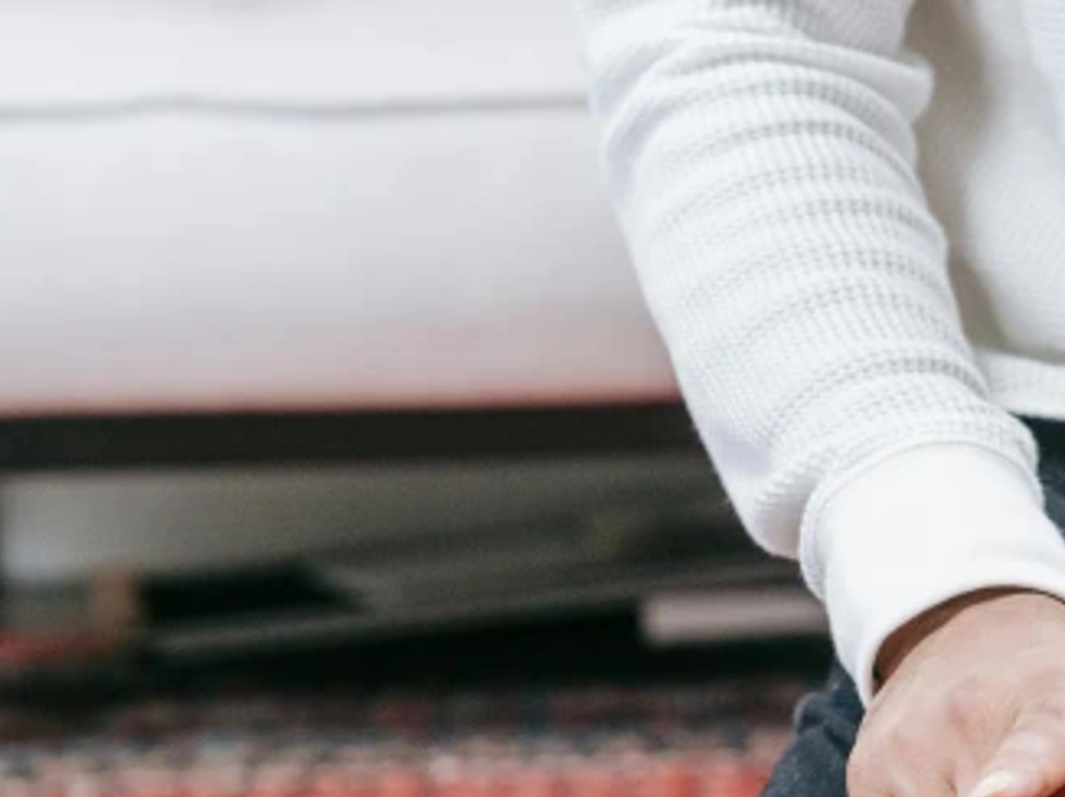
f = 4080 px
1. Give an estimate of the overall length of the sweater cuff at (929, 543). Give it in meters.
0.08
